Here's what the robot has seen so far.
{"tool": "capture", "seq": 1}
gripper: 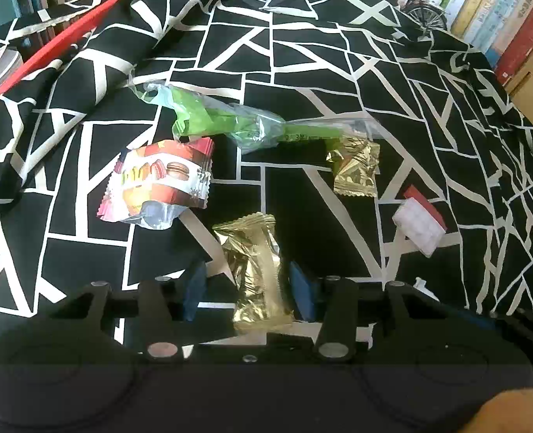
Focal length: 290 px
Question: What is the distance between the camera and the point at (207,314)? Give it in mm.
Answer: about 165 millimeters

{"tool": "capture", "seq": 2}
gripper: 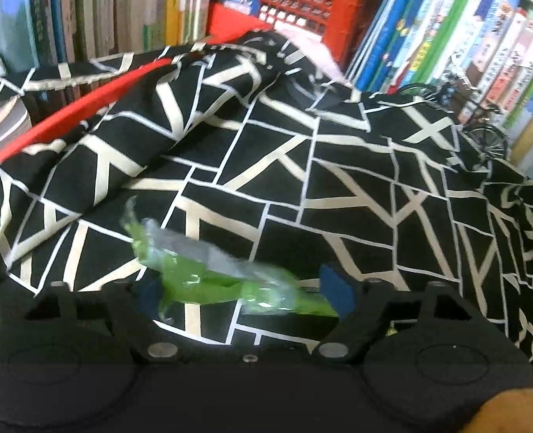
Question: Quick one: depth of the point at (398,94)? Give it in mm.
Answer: about 297 millimeters

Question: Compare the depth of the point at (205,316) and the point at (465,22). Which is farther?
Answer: the point at (465,22)

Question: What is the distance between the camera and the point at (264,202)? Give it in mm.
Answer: about 224 millimeters

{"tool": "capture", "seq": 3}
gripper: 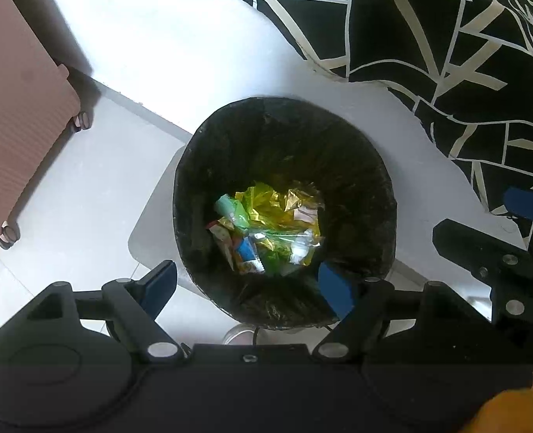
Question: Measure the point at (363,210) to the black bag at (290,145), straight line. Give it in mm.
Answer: about 145 millimeters

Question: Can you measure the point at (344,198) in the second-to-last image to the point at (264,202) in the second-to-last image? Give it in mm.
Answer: about 69 millimeters

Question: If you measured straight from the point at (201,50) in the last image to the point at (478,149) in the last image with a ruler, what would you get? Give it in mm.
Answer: about 372 millimeters

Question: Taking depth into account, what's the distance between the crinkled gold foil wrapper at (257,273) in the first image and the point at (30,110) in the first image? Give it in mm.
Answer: about 203 millimeters

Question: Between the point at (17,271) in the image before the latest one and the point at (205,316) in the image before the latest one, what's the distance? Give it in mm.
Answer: about 147 millimeters

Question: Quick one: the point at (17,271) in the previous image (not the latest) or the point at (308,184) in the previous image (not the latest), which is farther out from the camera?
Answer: the point at (308,184) in the previous image (not the latest)

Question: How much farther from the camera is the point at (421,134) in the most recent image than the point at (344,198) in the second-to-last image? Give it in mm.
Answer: 60 millimeters

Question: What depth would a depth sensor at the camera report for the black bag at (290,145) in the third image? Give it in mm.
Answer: about 420 millimeters

